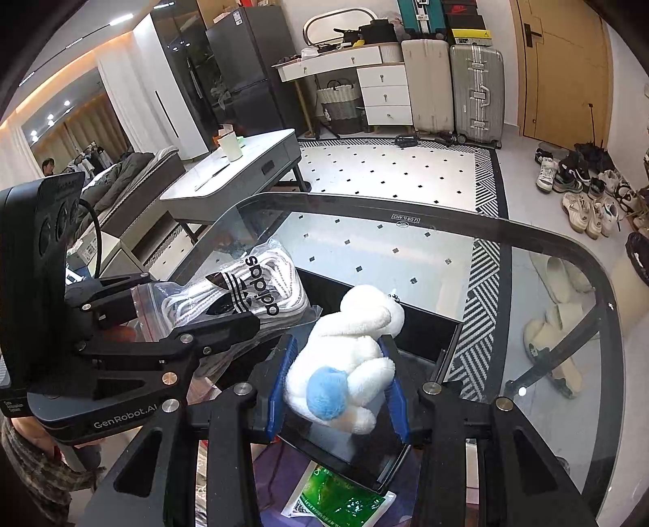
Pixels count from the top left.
**Pixel [189, 219] or pixel [524, 221], farther from camera?**
pixel [189, 219]

**Which of pixel [242, 280] and pixel [304, 121] is at the greater distance from the camera?**
pixel [304, 121]

**does the camera sit more than 0.092 m from pixel [259, 289]
True or false?**
true

**Is pixel [505, 224] or is pixel [186, 146] the farther one from the camera?**
pixel [186, 146]

**Based on this photo, what's the distance between pixel [304, 121] and pixel [186, 146]?**
~1.822 m

